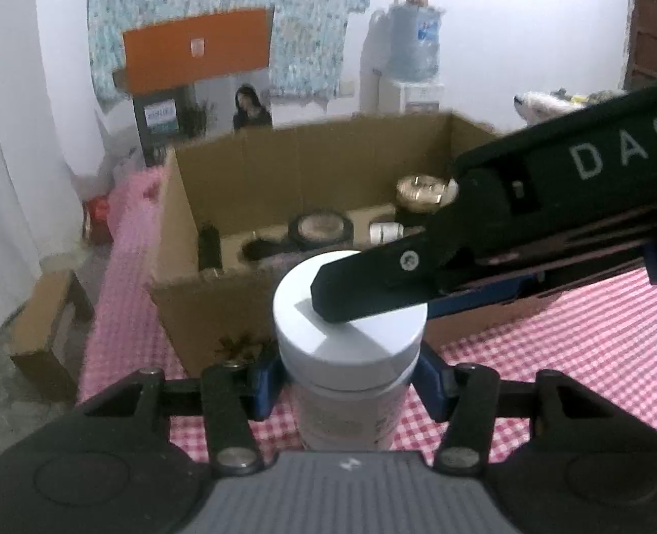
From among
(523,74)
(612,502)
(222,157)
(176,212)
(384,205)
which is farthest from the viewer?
(523,74)

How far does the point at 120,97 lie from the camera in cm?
147.5

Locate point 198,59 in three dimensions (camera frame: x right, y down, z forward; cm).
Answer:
(-39.9, -62.3, 97.7)

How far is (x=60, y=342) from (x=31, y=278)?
533 mm

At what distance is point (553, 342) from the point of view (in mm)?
271

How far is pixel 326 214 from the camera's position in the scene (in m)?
0.41

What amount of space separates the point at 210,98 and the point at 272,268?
1094 mm

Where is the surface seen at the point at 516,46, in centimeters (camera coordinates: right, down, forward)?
(112.4, -133.6, 180.6)

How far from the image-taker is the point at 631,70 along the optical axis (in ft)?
6.51

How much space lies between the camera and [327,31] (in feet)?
5.26

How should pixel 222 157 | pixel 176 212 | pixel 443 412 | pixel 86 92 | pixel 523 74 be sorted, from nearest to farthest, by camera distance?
pixel 443 412 → pixel 176 212 → pixel 222 157 → pixel 86 92 → pixel 523 74

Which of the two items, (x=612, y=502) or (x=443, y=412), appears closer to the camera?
(x=612, y=502)

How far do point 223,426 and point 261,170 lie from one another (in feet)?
1.09

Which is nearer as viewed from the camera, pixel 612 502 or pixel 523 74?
pixel 612 502

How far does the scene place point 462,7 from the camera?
1621 millimetres

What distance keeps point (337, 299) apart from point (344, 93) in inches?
76.43

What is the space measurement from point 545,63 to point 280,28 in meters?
1.69

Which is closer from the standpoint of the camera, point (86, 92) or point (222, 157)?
point (222, 157)

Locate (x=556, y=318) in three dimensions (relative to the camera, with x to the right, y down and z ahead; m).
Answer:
(0.202, 0.047, 0.292)

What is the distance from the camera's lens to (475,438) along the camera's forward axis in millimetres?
66

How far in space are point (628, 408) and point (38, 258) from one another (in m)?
1.61

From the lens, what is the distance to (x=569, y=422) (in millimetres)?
64

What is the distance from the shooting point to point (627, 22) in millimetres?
1782
